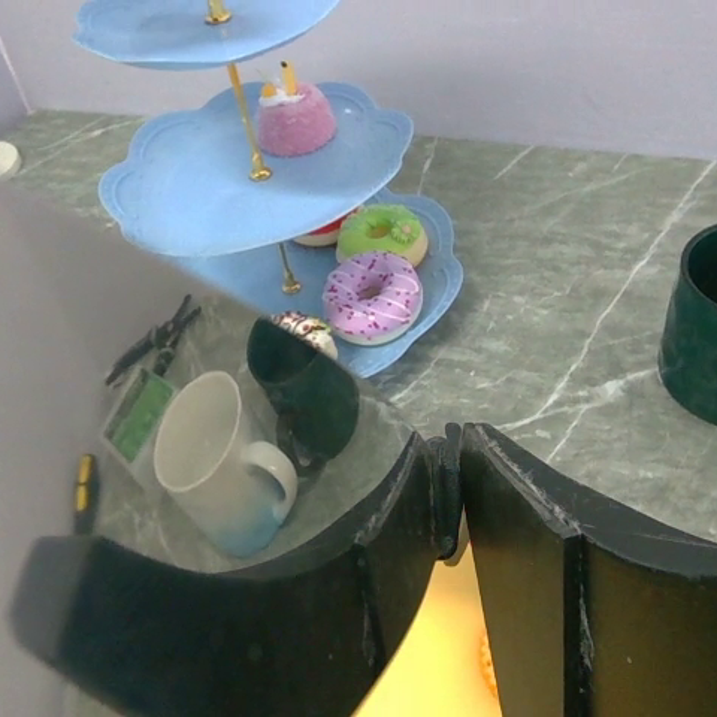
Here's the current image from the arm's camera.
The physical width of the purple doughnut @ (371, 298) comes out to 7 centimeters.
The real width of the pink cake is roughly 5 centimeters.
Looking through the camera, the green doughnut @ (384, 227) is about 47 centimeters away.
